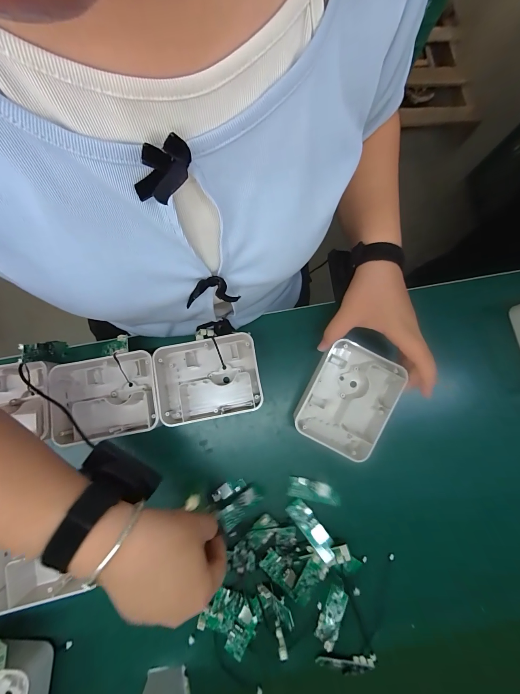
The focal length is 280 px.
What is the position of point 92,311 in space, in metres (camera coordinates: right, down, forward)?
(-0.151, -0.032, 0.251)

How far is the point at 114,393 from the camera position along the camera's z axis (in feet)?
1.207

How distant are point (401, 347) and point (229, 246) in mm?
212

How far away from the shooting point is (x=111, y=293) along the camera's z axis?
0.241m

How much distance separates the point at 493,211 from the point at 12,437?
150.6cm

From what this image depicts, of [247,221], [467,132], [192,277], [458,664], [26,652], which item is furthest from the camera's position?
[467,132]

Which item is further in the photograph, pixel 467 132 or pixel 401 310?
pixel 467 132

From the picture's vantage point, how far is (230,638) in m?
0.327

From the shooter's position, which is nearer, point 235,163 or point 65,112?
point 65,112

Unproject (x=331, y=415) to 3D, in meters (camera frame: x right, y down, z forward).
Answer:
(0.096, 0.091, 0.373)

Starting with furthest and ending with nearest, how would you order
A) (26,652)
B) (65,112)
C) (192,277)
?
(26,652) > (192,277) > (65,112)

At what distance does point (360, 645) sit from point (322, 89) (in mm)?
554

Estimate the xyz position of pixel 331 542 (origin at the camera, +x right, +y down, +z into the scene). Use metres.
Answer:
(0.086, 0.235, 0.336)

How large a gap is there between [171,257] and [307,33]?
0.519ft

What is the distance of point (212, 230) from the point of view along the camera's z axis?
0.222 metres

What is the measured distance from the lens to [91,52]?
0.418ft

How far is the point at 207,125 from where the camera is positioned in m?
0.169

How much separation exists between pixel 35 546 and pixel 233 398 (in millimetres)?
228

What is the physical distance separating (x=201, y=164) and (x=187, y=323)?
0.626 feet

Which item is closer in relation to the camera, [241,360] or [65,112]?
[65,112]

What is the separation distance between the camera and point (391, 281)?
315mm

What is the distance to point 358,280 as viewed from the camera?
0.328 m

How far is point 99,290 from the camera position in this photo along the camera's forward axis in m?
0.235
